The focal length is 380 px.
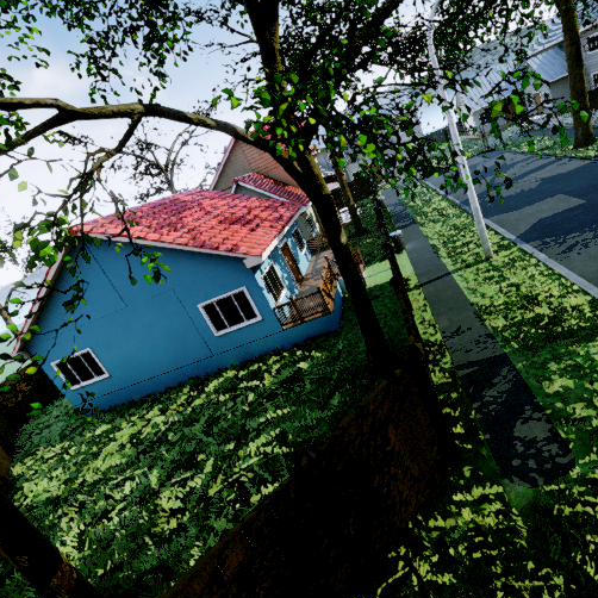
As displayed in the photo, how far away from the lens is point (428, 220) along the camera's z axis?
73.4 feet

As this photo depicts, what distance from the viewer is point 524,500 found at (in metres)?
5.79

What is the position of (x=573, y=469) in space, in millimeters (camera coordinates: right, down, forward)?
(4330, 2695, 5639)

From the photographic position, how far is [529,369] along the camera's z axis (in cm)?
810

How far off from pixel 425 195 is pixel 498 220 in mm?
12508

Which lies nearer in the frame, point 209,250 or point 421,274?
point 209,250

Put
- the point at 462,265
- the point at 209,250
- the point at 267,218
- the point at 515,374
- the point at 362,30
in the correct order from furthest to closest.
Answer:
1. the point at 267,218
2. the point at 462,265
3. the point at 209,250
4. the point at 515,374
5. the point at 362,30

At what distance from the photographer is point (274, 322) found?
559 inches

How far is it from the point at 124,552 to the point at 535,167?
2760cm

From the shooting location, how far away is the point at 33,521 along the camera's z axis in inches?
449

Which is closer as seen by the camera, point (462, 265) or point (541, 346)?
point (541, 346)

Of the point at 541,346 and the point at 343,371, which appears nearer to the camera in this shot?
the point at 541,346

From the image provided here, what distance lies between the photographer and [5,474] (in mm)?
14768

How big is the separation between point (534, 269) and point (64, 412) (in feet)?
68.9

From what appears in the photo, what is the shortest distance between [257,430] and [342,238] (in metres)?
5.77

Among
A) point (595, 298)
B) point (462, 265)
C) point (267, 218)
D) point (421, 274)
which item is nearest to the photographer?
point (595, 298)

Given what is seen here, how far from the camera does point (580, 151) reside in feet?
70.1

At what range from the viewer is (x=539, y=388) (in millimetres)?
7519

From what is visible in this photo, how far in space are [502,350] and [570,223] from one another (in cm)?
844

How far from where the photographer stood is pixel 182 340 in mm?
15060

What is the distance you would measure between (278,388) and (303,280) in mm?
7801

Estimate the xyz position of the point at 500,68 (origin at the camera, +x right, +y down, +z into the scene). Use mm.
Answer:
(23922, -27243, 43078)

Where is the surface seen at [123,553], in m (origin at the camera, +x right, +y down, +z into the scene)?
(-3.74, 5.47, 8.58)
